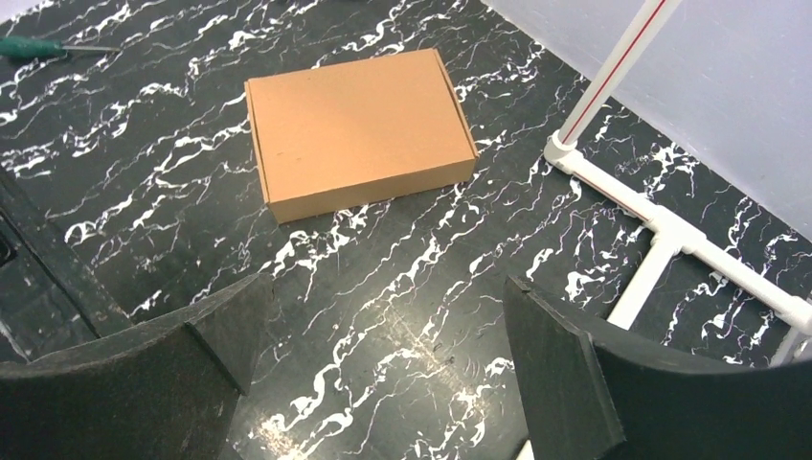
<question>How far does the TCP still need to travel forward to reach the level of the box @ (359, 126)?</question>
<answer>35.5 centimeters.</answer>
<question>How far is the box displaced sideways from the gripper fingers?</question>
<answer>4.7 centimeters left.</answer>
